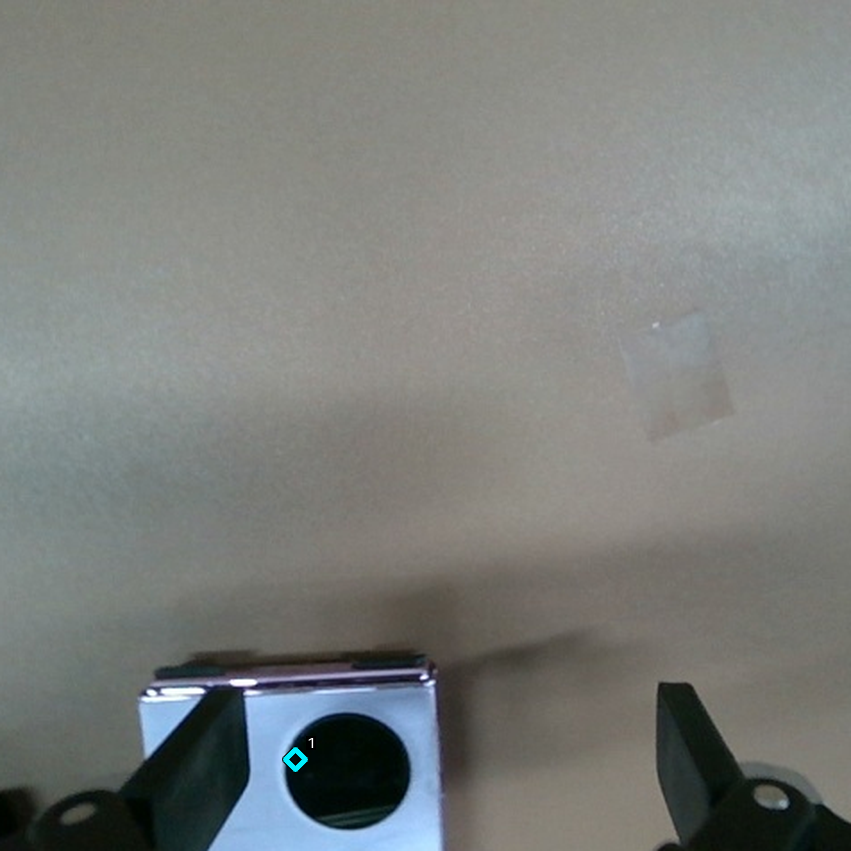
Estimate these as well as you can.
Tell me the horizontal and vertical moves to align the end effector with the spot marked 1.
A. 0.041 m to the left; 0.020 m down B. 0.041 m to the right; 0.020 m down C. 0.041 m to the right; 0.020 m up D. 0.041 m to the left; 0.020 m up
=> A.
